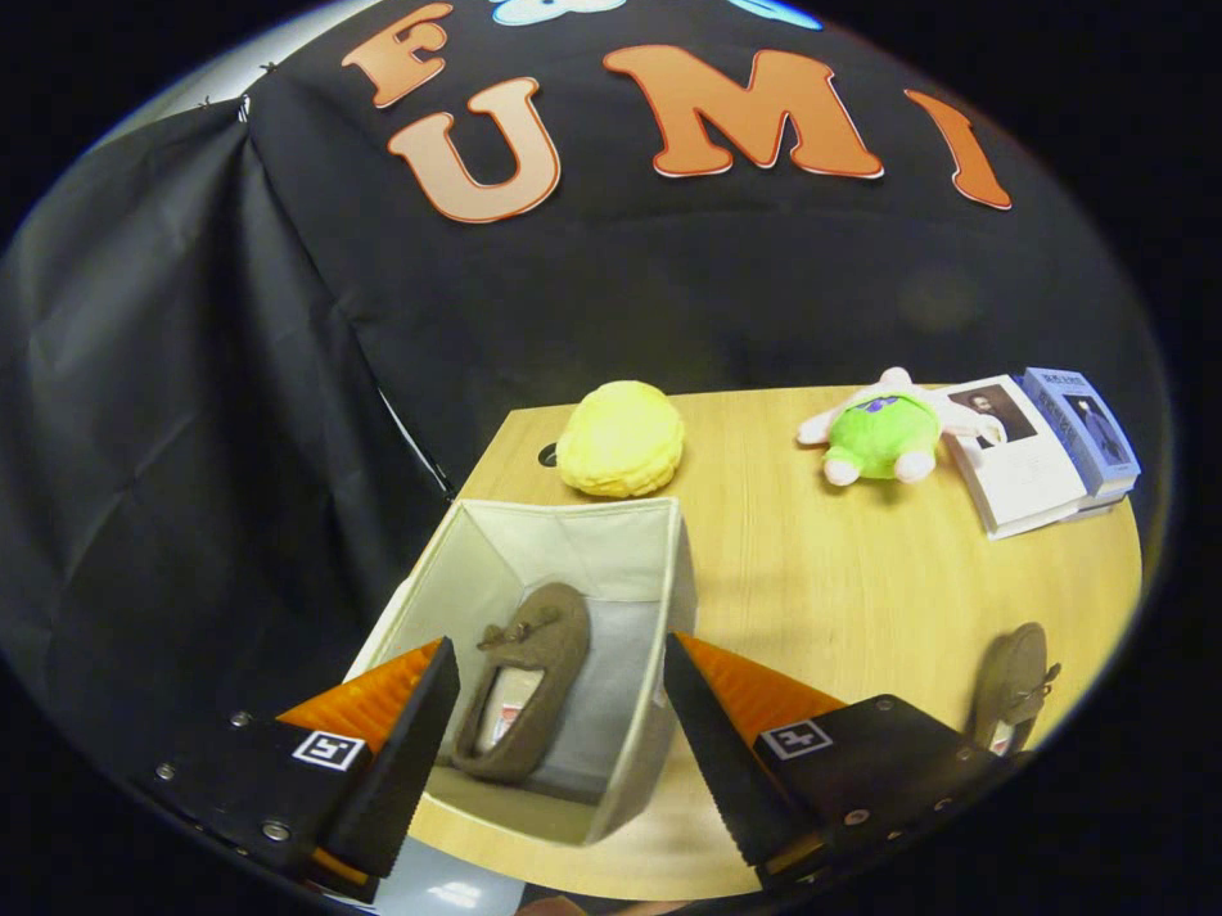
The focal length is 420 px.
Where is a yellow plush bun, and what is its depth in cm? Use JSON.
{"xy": [622, 436], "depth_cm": 46.6}
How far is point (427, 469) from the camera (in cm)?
99.4
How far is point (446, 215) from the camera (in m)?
0.599
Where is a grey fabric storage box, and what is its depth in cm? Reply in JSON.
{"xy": [508, 547], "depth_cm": 37.1}
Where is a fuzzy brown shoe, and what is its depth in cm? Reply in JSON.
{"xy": [541, 628], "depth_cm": 34.4}
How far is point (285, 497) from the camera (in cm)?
70.6
